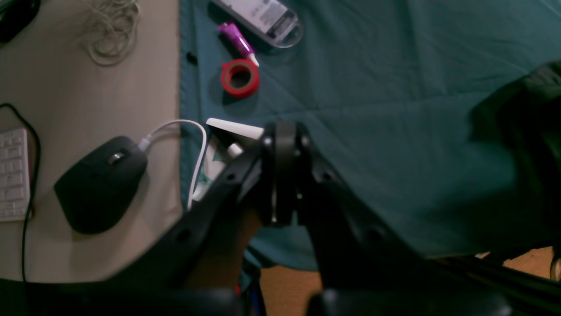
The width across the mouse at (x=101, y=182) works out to 3.0 inches.
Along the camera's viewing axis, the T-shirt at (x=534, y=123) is 10.2 inches out.
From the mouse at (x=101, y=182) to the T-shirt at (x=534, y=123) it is 19.4 inches.
